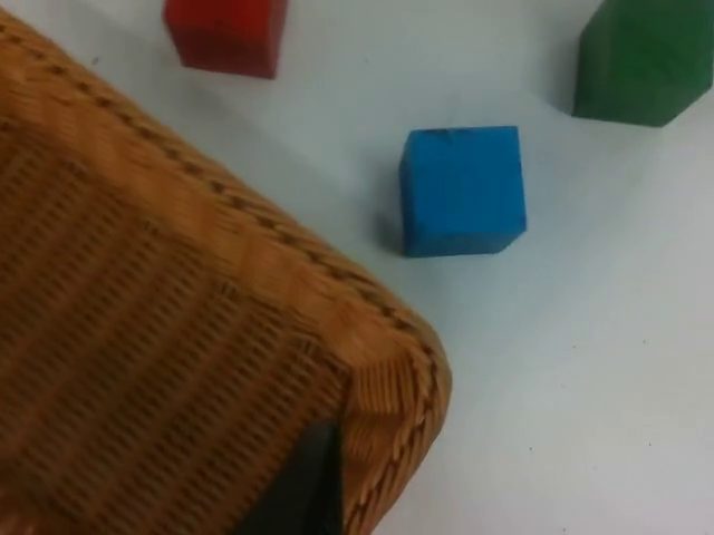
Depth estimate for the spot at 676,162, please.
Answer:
Looks like 359 mm.
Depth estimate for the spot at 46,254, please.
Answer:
Looks like 330 mm.
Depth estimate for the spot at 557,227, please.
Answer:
Looks like 351 mm.
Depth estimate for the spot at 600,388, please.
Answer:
Looks like 336 mm.
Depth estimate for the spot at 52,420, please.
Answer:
Looks like 316 mm.
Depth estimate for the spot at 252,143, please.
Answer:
Looks like 354 mm.
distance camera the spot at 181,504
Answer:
Roughly 311 mm.
